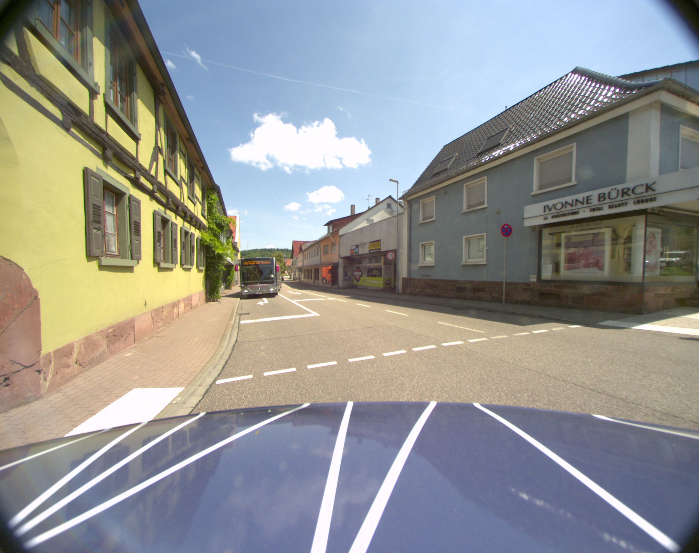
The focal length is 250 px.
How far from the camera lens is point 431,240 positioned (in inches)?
585

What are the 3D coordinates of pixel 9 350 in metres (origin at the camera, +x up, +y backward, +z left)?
(-0.78, -2.67, 3.71)

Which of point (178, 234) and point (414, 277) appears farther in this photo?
point (414, 277)

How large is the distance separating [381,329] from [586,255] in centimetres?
797

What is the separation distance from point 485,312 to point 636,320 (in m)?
3.86

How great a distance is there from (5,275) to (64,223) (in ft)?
3.97

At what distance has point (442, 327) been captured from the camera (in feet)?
24.4

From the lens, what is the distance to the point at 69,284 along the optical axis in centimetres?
358

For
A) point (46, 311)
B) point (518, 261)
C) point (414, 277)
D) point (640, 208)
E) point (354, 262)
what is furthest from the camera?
point (354, 262)

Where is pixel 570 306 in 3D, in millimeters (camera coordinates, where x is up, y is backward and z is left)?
(-952, -8749, -7828)

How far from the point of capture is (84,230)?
3.82 meters

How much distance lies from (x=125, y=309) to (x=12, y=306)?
2809mm

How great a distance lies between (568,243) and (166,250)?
14043 mm

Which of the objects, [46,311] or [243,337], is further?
[243,337]

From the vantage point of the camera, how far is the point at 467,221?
493 inches

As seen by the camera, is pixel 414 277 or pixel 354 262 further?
pixel 354 262

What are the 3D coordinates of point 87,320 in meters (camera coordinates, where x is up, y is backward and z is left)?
(-0.66, -3.98, 4.27)

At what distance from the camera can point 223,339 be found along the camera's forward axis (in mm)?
6514

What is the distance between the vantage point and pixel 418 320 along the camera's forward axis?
855 cm

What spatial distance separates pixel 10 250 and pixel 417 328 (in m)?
7.53

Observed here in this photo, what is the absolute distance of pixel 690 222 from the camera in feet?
24.4

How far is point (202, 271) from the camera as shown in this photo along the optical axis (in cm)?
1266

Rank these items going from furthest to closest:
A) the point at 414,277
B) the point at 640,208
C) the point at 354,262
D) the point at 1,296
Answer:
the point at 354,262 > the point at 414,277 > the point at 640,208 > the point at 1,296
